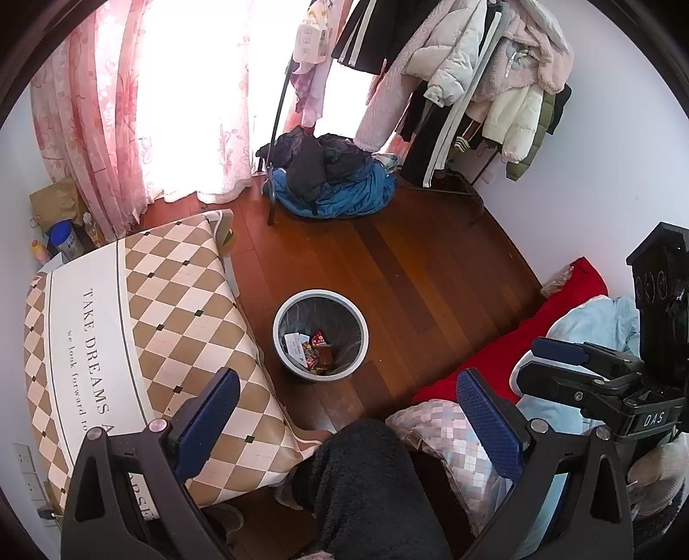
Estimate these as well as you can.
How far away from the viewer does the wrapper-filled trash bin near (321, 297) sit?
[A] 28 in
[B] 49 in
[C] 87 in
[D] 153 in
[A]
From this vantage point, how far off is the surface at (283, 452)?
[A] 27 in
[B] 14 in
[B]
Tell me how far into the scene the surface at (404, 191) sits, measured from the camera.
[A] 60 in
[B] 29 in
[A]
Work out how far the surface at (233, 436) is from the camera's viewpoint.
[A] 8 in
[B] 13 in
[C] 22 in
[B]
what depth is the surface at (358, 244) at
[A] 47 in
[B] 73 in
[A]
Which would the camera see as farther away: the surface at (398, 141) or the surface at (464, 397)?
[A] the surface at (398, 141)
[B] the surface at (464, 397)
[A]
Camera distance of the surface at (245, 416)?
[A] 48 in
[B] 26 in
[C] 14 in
[C]
